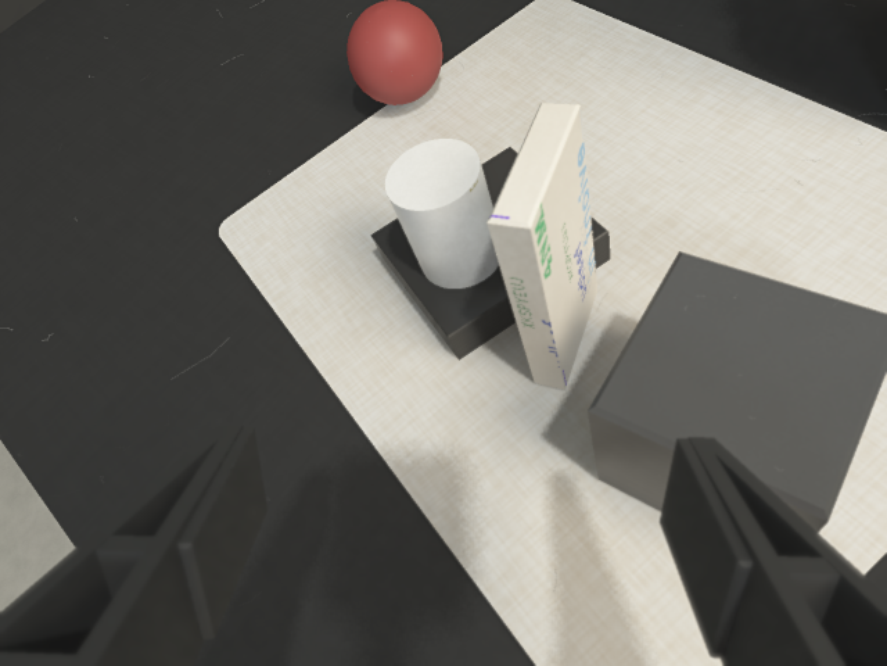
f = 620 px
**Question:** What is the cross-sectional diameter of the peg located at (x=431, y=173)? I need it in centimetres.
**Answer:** 2.9 centimetres

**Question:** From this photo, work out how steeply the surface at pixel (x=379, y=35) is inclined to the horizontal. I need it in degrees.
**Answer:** 35°

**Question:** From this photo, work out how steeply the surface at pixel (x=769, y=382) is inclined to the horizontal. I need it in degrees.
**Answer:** 0°

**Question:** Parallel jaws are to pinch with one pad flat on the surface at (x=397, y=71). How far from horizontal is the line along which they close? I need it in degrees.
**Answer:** 12°

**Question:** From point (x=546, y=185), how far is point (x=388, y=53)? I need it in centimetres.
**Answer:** 15.5 centimetres

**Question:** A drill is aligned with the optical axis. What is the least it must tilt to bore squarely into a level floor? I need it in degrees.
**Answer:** 36°

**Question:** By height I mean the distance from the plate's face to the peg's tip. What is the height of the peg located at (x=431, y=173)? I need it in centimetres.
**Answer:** 3.8 centimetres

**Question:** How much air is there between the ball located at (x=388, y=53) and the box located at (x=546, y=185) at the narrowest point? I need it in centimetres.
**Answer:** 12.0 centimetres

